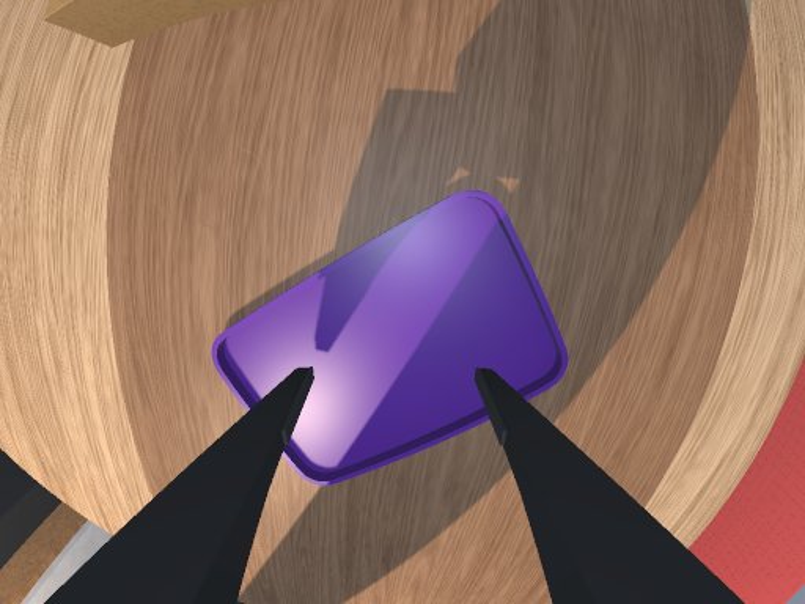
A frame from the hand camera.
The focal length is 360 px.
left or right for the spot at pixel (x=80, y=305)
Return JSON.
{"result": "left"}
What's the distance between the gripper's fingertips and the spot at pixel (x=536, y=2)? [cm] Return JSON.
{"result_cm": 18.1}
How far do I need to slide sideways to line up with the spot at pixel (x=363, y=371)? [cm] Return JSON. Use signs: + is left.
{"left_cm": 1.4}
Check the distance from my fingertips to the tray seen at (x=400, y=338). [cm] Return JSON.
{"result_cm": 1.6}
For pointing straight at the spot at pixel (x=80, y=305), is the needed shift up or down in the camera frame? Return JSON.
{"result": "up"}
